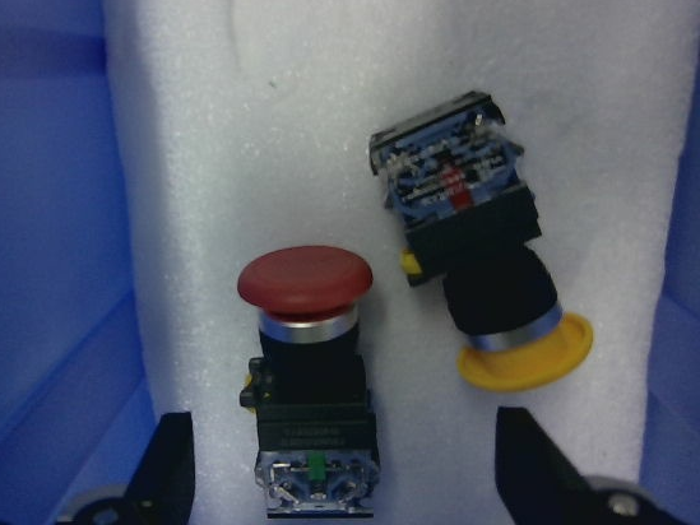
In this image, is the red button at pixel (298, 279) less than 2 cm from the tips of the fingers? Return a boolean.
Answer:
False
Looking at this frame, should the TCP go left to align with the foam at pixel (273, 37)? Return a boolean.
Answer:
True
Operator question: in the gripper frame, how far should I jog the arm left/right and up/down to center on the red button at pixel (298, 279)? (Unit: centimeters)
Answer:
1.2 cm left, 3.7 cm up.
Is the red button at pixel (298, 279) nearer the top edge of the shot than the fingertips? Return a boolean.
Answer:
True.
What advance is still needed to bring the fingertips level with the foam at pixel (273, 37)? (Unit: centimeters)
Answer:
4.7 cm.
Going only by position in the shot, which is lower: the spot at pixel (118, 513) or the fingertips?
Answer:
The spot at pixel (118, 513).
